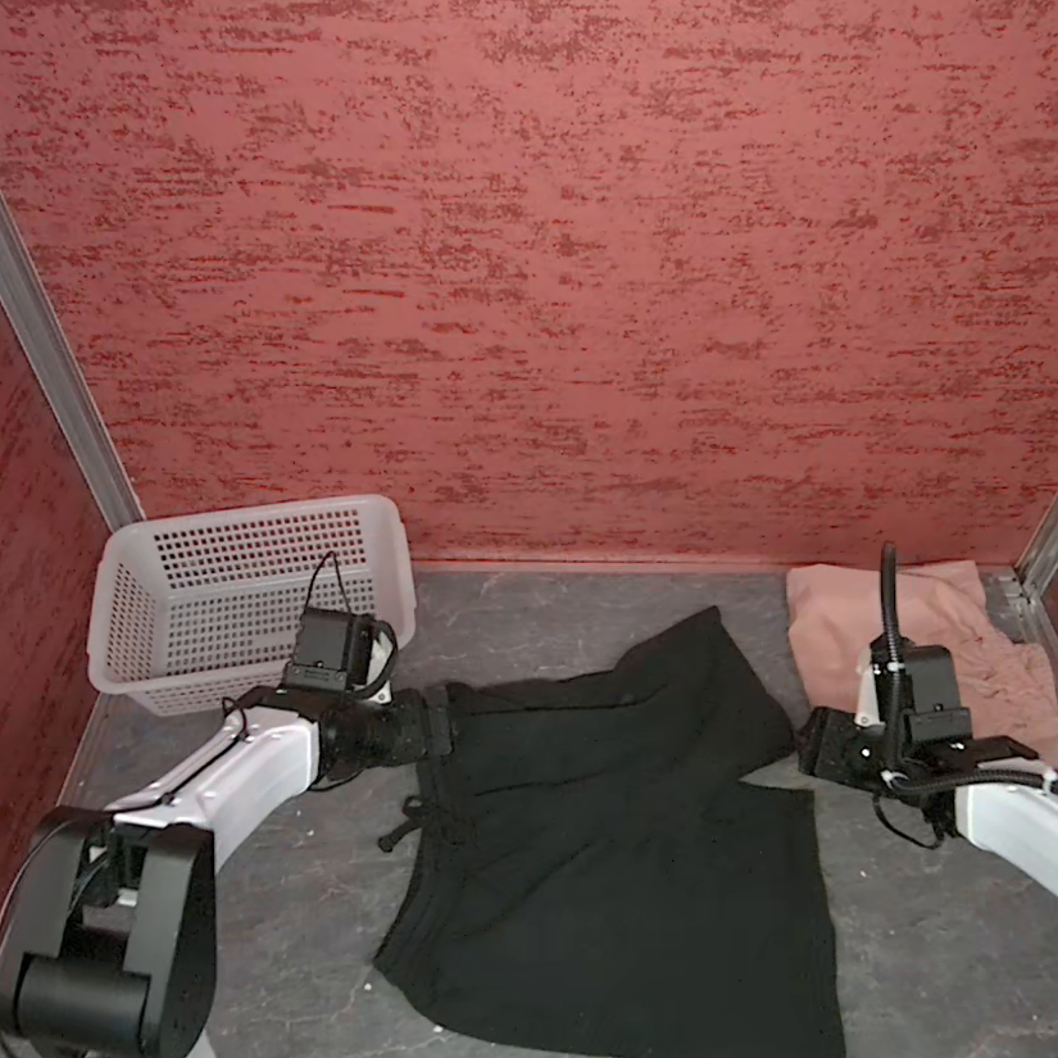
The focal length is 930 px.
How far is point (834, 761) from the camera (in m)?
0.86
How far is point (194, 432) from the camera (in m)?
1.11
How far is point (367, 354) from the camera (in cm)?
101.7
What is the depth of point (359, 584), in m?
1.21
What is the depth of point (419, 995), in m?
0.87
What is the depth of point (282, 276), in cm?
94.8
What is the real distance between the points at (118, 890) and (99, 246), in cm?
71.4
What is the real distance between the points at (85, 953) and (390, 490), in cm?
77.5
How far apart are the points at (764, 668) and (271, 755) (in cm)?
67.8
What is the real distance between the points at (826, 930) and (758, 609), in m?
0.44
